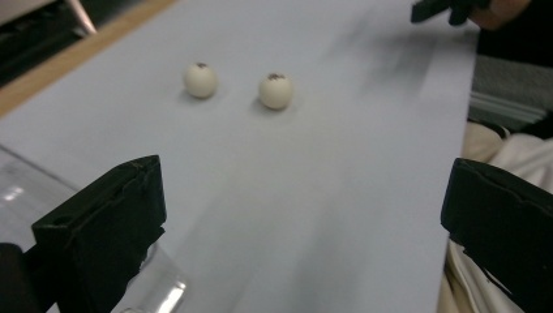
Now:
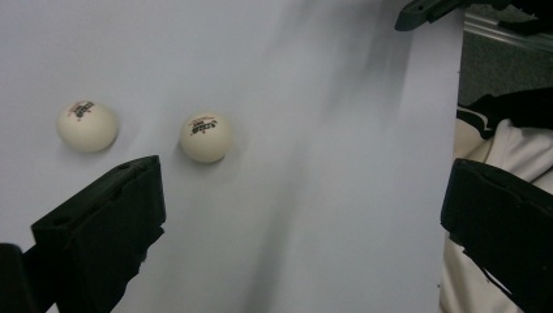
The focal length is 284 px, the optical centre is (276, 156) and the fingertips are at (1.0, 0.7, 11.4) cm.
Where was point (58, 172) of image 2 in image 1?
[173, 111]
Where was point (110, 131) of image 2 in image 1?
[212, 85]
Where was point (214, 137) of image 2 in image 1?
[283, 87]
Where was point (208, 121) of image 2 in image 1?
[279, 75]
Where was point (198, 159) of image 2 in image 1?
[269, 101]
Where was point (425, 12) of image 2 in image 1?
[429, 6]
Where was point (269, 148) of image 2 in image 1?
[317, 109]
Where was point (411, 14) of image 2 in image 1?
[419, 8]
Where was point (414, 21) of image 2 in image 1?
[422, 14]
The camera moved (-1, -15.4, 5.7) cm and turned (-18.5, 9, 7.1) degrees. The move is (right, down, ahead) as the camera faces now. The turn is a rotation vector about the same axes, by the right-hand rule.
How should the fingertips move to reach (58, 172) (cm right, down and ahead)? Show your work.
Same point in image 1: (173, 111)
Lens distortion: small
Without the rotation = (173, 111) rotated by (18.5, -9, -7.1) degrees = (91, 20)
Disparity in y = 20 - 172 = -152 px
Pixels from centre = 20 - 156 = -136 px
Depth = (focal length · move down - pixels from centre · move ahead) / disparity = (284 · (-15.4) - (-136) · 5.7) / (-152) = (-4373.6 - (-775.2)) / (-152) = -3598.4 / (-152) = 23.7 cm
Right of the camera ≈ -18.5 cm
Down from the camera ≈ 1.3 cm
Offset = (right, down, depth) - fingertips = (-18.5, 1.3, 23.7) - (1.0, 0.7, 11.4) = (-19.5, 0.6, 12.3) cm
Between the fingers? no
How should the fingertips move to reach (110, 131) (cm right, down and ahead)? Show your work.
Same point in image 1: (212, 85)
Lens distortion: small
Without the rotation = (212, 85) rotated by (18.5, -9, -7.1) degrees = (132, -19)
Disparity in y = -19 - 131 = -150 px
Pixels from centre = -19 - 156 = -175 px
Depth = (focal length · move down - pixels from centre · move ahead) / disparity = (284 · (-15.4) - (-175) · 5.7) / (-150) = (-4373.6 - (-997.5)) / (-150) = -3376.1 / (-150) = 22.5 cm
Right of the camera ≈ -13.3 cm
Down from the camera ≈ -2.1 cm
Offset = (right, down, depth) - fingertips = (-13.3, -2.1, 22.5) - (1.0, 0.7, 11.4) = (-14.3, -2.8, 11.1) cm
Between the fingers? no
